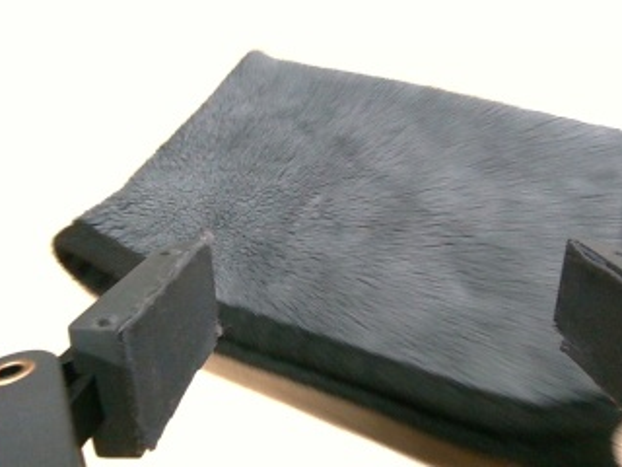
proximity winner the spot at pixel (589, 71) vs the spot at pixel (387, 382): The spot at pixel (387, 382).
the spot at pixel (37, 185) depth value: 218 millimeters.
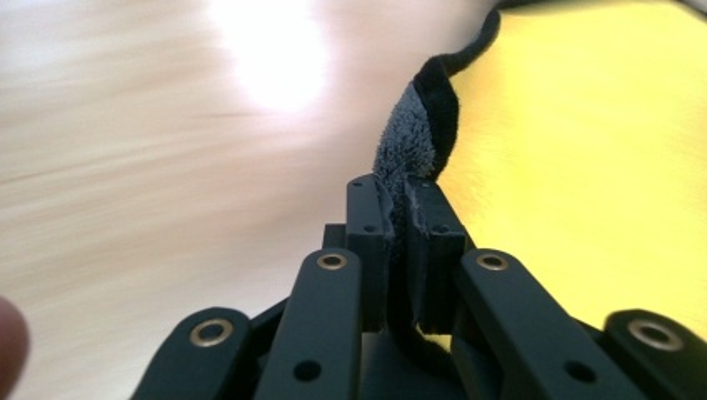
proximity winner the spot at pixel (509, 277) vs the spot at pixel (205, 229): The spot at pixel (509, 277).
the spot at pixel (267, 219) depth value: 159 millimeters.
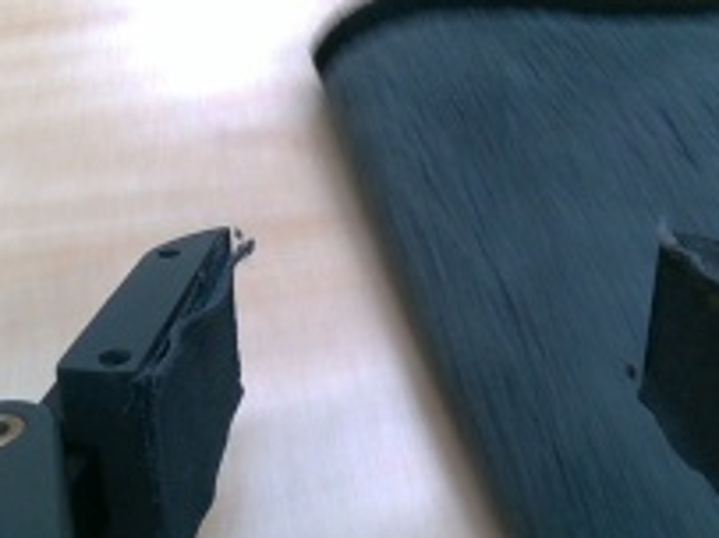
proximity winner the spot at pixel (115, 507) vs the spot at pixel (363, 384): The spot at pixel (115, 507).
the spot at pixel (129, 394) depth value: 69 millimeters.
